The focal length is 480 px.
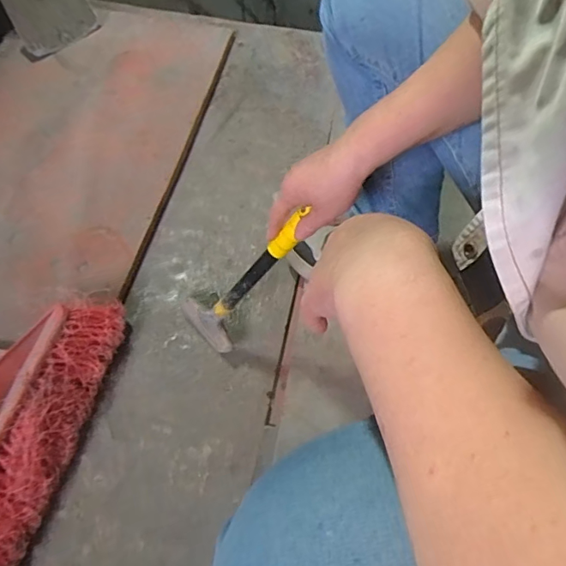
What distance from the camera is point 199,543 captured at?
56.2cm

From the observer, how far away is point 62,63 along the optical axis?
923mm

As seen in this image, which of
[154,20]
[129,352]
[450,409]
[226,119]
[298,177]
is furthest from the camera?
[154,20]

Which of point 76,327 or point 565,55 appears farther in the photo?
point 76,327

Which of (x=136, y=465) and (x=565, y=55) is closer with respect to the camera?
(x=565, y=55)

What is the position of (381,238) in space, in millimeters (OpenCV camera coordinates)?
(48, -22, 235)

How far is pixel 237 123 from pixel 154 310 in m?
0.405

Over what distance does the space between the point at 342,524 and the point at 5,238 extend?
72.1 centimetres

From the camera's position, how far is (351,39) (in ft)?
1.493

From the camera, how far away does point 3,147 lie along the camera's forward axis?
0.842 m

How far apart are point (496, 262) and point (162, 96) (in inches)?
34.48

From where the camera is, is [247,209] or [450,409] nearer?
[450,409]

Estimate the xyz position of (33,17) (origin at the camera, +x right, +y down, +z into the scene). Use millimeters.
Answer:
(-465, -494, 890)

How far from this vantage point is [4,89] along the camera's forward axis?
883 mm

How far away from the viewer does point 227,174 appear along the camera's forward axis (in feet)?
2.782

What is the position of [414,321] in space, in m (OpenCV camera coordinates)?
(0.055, 0.016, 0.199)

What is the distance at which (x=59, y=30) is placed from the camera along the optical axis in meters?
0.923

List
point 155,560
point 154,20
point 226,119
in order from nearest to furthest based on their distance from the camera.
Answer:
point 155,560 < point 226,119 < point 154,20

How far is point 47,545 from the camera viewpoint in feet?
1.818

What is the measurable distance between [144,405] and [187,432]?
7.0 centimetres

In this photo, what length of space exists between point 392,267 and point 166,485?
0.498 m

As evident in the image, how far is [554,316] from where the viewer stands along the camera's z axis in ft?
0.496

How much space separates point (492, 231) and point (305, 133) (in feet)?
2.598
